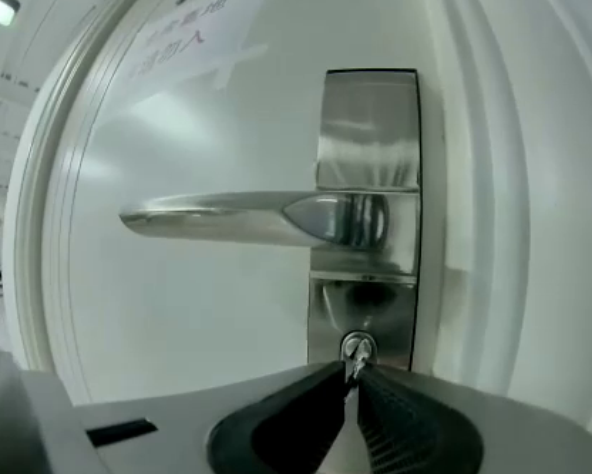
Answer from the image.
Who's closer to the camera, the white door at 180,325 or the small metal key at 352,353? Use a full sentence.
For the white door at 180,325 versus the small metal key at 352,353, closer to the camera is the small metal key.

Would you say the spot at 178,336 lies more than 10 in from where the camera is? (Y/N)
N

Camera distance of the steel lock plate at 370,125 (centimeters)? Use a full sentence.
The depth of the steel lock plate at 370,125 is 12.9 cm.

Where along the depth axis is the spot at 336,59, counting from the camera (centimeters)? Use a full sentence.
In this image, the depth of the spot at 336,59 is roughly 15.2 cm.

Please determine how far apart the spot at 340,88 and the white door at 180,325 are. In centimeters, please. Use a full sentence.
Measured point to point, the spot at 340,88 and the white door at 180,325 are 23.3 cm apart.

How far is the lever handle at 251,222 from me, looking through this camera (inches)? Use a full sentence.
In this image, the depth of the lever handle at 251,222 is roughly 3.3 in.

